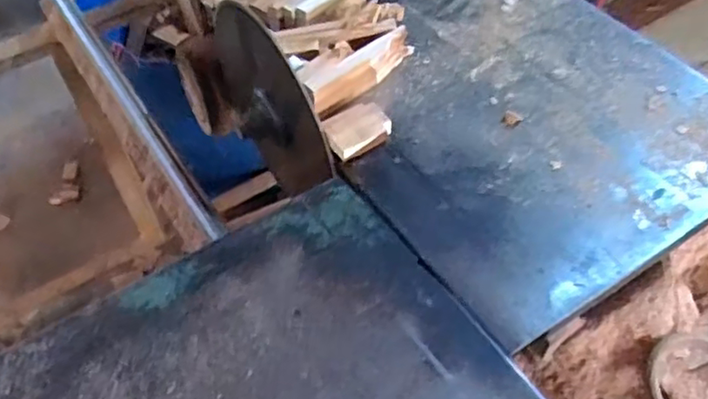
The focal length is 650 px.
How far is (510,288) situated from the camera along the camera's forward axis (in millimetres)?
561

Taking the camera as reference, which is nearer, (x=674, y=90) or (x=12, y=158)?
(x=674, y=90)

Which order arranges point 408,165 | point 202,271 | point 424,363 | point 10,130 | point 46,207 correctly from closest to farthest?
1. point 424,363
2. point 202,271
3. point 408,165
4. point 46,207
5. point 10,130

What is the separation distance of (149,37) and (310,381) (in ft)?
3.950

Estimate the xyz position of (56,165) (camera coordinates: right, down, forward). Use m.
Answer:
(-0.723, -0.081, 1.565)

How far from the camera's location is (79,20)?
2.924 feet

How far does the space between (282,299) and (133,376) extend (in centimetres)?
13.4

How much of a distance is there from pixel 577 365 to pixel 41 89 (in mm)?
1674

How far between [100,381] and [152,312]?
68 mm

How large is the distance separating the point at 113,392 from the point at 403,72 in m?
0.436

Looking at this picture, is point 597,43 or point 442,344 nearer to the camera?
point 442,344

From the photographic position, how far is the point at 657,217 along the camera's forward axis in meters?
0.603

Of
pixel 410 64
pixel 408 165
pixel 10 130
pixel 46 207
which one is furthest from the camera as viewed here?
pixel 10 130

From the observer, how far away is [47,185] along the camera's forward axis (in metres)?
1.546

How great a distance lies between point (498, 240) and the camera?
0.590m

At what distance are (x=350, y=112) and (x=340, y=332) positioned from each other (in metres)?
0.236

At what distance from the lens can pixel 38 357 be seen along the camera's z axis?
0.529m

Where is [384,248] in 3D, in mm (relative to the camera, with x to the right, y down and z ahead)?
(28, 45, 587)

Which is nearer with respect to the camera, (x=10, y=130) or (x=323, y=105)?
(x=323, y=105)

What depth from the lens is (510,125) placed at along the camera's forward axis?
2.195 ft

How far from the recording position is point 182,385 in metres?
0.514

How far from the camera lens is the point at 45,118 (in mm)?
1794

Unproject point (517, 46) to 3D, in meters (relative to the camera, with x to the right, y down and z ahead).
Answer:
(0.188, -0.176, 0.745)
